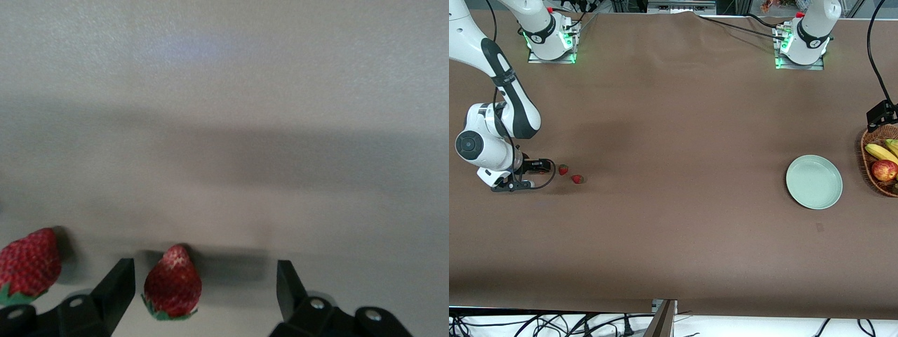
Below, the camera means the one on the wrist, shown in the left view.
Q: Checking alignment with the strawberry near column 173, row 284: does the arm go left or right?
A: Left
